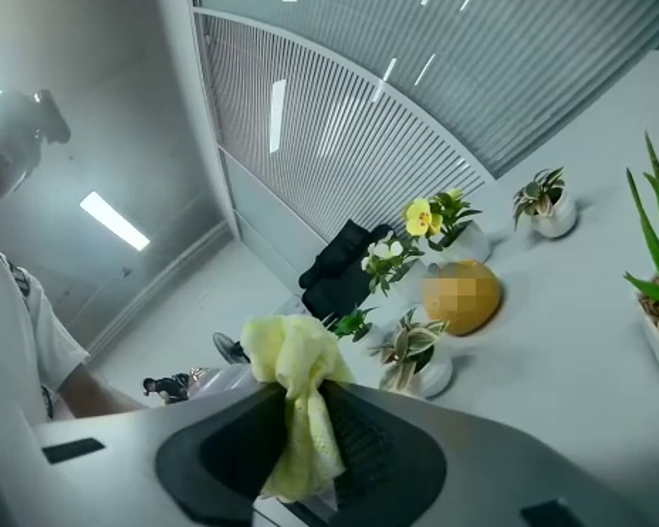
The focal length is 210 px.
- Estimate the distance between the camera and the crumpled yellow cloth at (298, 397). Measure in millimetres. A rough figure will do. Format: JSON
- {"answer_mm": 93}
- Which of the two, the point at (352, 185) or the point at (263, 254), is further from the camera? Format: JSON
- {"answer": "point at (263, 254)"}
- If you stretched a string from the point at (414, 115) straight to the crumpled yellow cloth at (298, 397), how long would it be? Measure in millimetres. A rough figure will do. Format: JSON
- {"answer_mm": 824}
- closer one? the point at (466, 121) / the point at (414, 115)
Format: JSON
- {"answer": "point at (466, 121)"}
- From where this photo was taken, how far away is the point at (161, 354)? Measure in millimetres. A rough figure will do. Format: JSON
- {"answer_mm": 2733}
